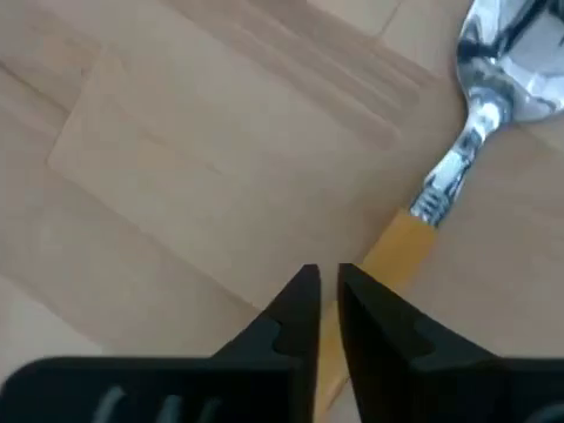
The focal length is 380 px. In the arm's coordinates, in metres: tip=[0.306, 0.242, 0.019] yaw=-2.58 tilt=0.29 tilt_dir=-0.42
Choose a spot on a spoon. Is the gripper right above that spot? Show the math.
Spoon: at (542, 47)
Spot straight below the gripper: (331, 258)
Gap right in the image ≈ 0.063 m
Gap up in the image ≈ 0.068 m
Image right, in the arm's axes = (cos(yaw), sin(yaw)) = (cos(-2.58), sin(-2.58)) = (-0.846, -0.533)
Image up, in the arm's axes = (-sin(yaw), cos(yaw)) = (0.533, -0.846)
Move = gap right × image right + gap up × image up = 0.063 × (-0.846, -0.533) + 0.068 × (0.533, -0.846) = (-0.017, -0.091) m
Target = tip + move = (0.306, 0.242) + (-0.017, -0.091) = (0.289, 0.151) m
Length of the move = √((-0.017)² + (-0.091)²) = 0.093 m
Lined up (within 0.02 m)? 0.093 ≥ 0.02, so no
